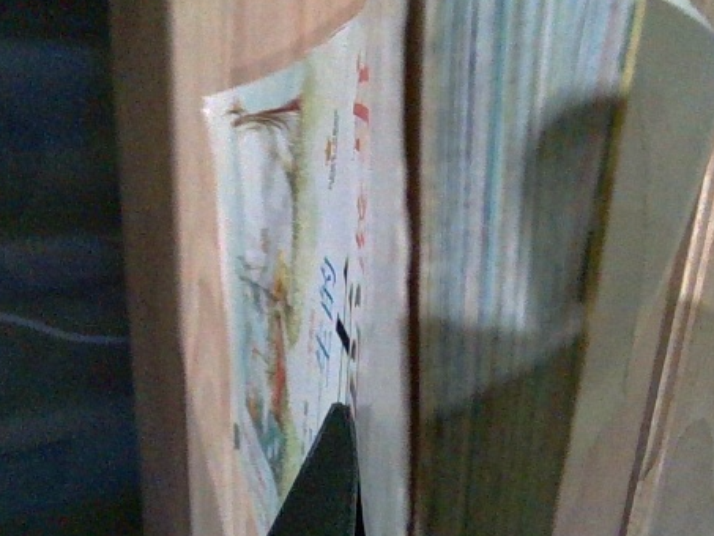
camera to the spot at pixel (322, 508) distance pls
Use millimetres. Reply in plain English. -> Seen from the camera, the spot at pixel (322, 508) lies at a depth of 74 mm.
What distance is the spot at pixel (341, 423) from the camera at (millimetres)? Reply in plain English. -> In this image, the depth of the spot at pixel (341, 423) is roughly 90 mm.
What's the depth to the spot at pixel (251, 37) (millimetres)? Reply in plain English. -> From the lens, the spot at pixel (251, 37) is about 202 mm away.
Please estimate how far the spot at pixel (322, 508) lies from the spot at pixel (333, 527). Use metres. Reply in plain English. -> The distance of the spot at pixel (322, 508) from the spot at pixel (333, 527) is about 0.003 m.
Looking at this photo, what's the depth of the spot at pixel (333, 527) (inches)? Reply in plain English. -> Looking through the camera, the spot at pixel (333, 527) is about 2.8 in away.
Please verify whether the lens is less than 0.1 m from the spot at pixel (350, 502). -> yep
